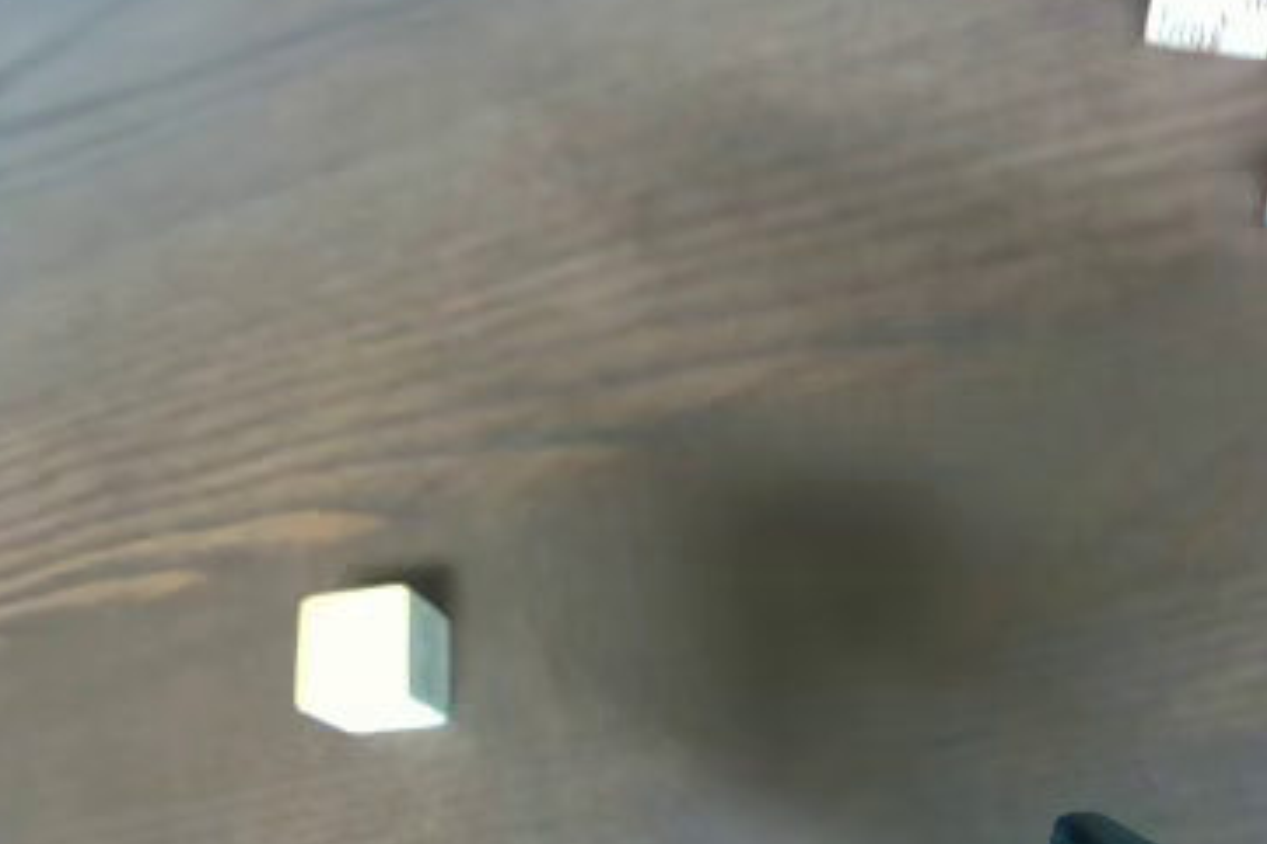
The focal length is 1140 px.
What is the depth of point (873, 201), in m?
0.323
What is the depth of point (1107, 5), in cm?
32.3
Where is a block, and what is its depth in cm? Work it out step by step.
Location: (372, 628)
Opposite edges: (299, 660), (449, 660)
Apparent size = 449 - 299 = 150 px
Actual size ≈ 4.0 cm
Distance = focal length × actual size / apparent size = 1140 × 4.0 / 150 = 30.4 cm
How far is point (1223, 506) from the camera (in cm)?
26.0
